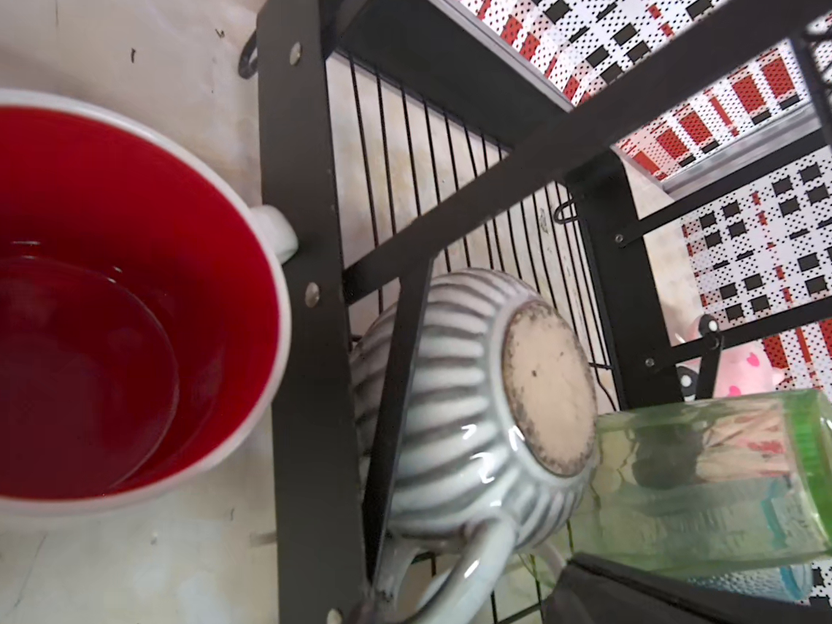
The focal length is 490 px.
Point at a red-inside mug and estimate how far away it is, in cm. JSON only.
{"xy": [23, 295], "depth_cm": 15.0}
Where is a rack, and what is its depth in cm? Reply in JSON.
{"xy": [490, 179], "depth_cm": 11.5}
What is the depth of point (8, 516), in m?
0.084
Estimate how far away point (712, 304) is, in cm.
73.6
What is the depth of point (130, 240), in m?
0.146
